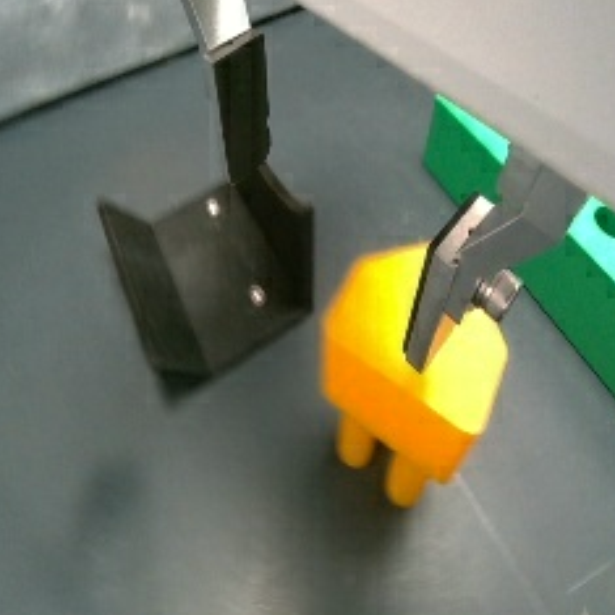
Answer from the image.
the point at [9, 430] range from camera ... 9.7 in
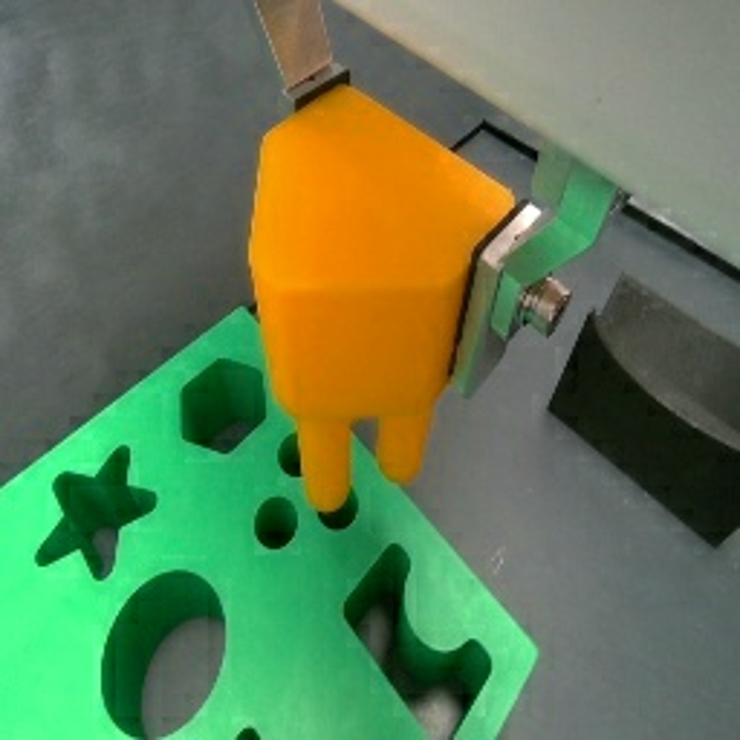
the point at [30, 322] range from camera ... 11.1 in
